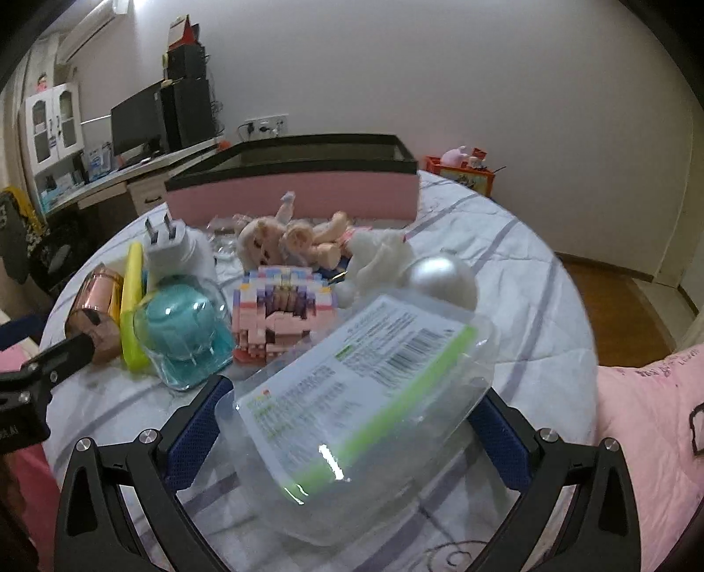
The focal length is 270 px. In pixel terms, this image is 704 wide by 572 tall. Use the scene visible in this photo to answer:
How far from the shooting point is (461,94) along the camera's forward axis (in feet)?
3.225

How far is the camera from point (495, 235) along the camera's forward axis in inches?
8.86

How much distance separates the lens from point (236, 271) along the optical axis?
0.623ft

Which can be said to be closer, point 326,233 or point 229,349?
point 229,349

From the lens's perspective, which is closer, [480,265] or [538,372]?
[538,372]

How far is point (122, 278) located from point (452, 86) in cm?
150.9

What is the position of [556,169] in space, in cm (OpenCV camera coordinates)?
(127.5, -80.1, 112.3)

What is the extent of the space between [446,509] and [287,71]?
1.570 metres

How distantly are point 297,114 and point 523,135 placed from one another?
4.052 ft

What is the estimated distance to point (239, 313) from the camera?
11.6cm

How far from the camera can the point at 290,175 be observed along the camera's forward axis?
231mm

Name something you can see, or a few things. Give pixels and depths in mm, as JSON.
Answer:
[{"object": "silver ball", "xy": [441, 276], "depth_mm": 113}, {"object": "white-and-green printed label", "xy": [358, 391], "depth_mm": 76}, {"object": "white plug adapter", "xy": [169, 246], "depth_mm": 129}]

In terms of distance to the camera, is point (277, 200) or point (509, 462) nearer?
point (509, 462)

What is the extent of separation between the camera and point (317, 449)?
0.063 meters

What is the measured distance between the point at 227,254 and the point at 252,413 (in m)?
0.170

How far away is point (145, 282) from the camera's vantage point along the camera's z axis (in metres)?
0.146

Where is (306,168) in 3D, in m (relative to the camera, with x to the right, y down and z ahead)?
(-0.037, -0.122, 0.226)

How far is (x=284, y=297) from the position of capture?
123 mm
